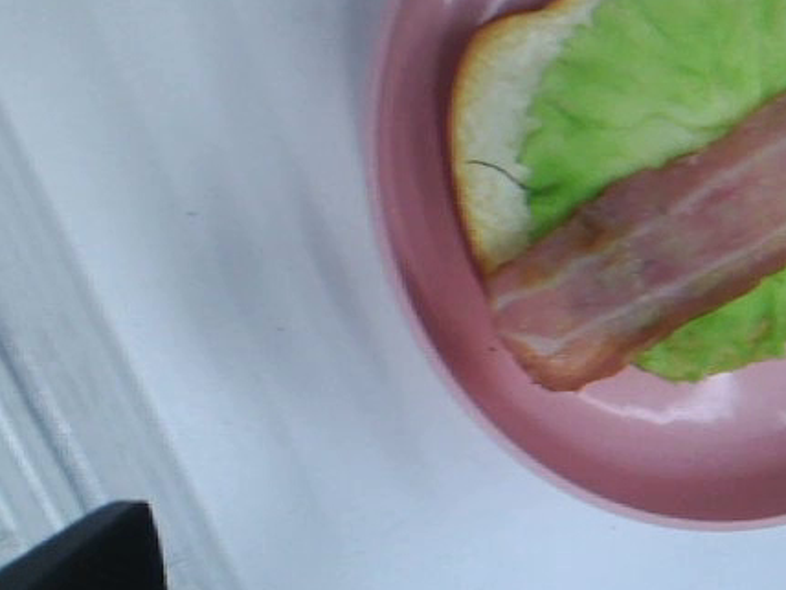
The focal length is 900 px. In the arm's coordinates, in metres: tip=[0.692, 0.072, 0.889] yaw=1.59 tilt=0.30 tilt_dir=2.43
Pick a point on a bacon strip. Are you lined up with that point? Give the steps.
Bacon strip: at (680, 238)
Going straight down, the gripper lands at: (408, 352)
Error right in the image ≈ 0.073 m
Error up in the image ≈ 0.037 m
Image right, in the arm's axes = (cos(yaw), sin(yaw)) = (cos(1.59), sin(1.59)) = (-0.019, 1.000)
Image up, in the arm's axes = (-sin(yaw), cos(yaw)) = (-1.000, -0.019)
Move = error right × image right + error up × image up = 0.073 × (-0.019, 1.000) + 0.037 × (-1.000, -0.019) = (-0.038, 0.072) m
Target = tip + move = (0.692, 0.072) + (-0.038, 0.072) = (0.654, 0.144) m
Distance to move = √((-0.038)² + 0.072²) = 0.081 m
Lined up (within 0.02 m)? 0.081 ≥ 0.02, so no
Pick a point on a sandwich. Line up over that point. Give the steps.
Sandwich: at (680, 158)
Going straight down, the gripper lands at: (408, 352)
Error right in the image ≈ 0.073 m
Error up in the image ≈ 0.059 m
Image right, in the arm's axes = (cos(yaw), sin(yaw)) = (cos(1.59), sin(1.59)) = (-0.019, 1.000)
Image up, in the arm's axes = (-sin(yaw), cos(yaw)) = (-1.000, -0.019)
Move = error right × image right + error up × image up = 0.073 × (-0.019, 1.000) + 0.059 × (-1.000, -0.019) = (-0.060, 0.072) m
Target = tip + move = (0.692, 0.072) + (-0.060, 0.072) = (0.632, 0.144) m
Distance to move = √((-0.060)² + 0.072²) = 0.094 m
Lined up before the move (within 0.02 m)? 0.094 ≥ 0.02, so no
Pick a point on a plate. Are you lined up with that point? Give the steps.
Plate: at (766, 443)
Going straight down, the gripper lands at: (408, 352)
Error right in the image ≈ 0.112 m
Error up in the image ≈ -0.029 m
Image right, in the arm's axes = (cos(yaw), sin(yaw)) = (cos(1.59), sin(1.59)) = (-0.019, 1.000)
Image up, in the arm's axes = (-sin(yaw), cos(yaw)) = (-1.000, -0.019)
Move = error right × image right + error up × image up = 0.112 × (-0.019, 1.000) + (-0.029) × (-1.000, -0.019) = (0.027, 0.113) m
Target = tip + move = (0.692, 0.072) + (0.027, 0.113) = (0.719, 0.185) m
Distance to move = √(0.027² + 0.113²) = 0.116 m
Lined up (within 0.02 m)? 0.116 ≥ 0.02, so no
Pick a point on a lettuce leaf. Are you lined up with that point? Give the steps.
Lettuce leaf: at (693, 45)
Going straight down, the gripper lands at: (408, 352)
Error right in the image ≈ 0.076 m
Error up in the image ≈ 0.090 m
Image right, in the arm's axes = (cos(yaw), sin(yaw)) = (cos(1.59), sin(1.59)) = (-0.019, 1.000)
Image up, in the arm's axes = (-sin(yaw), cos(yaw)) = (-1.000, -0.019)
Move = error right × image right + error up × image up = 0.076 × (-0.019, 1.000) + 0.090 × (-1.000, -0.019) = (-0.091, 0.074) m
Target = tip + move = (0.692, 0.072) + (-0.091, 0.074) = (0.601, 0.146) m
Distance to move = √((-0.091)² + 0.074²) = 0.117 m
Lined up (within 0.02 m)? 0.117 ≥ 0.02, so no
